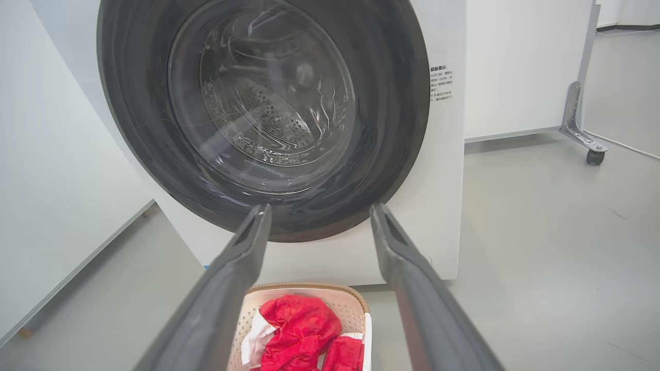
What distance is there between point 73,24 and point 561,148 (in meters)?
1.483

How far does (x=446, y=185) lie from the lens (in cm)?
46.4

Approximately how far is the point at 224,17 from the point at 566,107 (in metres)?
1.206

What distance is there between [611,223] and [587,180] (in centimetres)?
23.5

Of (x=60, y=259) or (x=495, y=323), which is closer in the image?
(x=495, y=323)

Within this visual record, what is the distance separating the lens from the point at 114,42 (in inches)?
13.81

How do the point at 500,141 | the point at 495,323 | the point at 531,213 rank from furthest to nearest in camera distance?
the point at 500,141 → the point at 531,213 → the point at 495,323

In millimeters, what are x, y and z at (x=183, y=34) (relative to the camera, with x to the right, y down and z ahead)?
(-212, -250, 362)

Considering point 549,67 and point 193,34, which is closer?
point 193,34

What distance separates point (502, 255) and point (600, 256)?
0.684ft

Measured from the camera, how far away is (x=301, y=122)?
45.8 centimetres

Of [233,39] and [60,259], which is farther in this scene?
[60,259]

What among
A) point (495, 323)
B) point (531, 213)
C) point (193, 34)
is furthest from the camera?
point (531, 213)

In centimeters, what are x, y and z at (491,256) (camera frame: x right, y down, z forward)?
(42.5, 13.5, 65.5)

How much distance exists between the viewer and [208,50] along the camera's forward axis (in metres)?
0.389

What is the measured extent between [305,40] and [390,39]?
0.407 feet

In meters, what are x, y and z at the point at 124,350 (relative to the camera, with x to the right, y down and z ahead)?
(-0.584, 0.415, 0.699)

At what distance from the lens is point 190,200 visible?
1.621ft

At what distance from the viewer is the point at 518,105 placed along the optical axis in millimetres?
941

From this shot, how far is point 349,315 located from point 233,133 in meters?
0.420

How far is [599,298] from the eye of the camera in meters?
0.495

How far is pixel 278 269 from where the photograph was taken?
61.5 centimetres

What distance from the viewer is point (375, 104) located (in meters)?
0.384
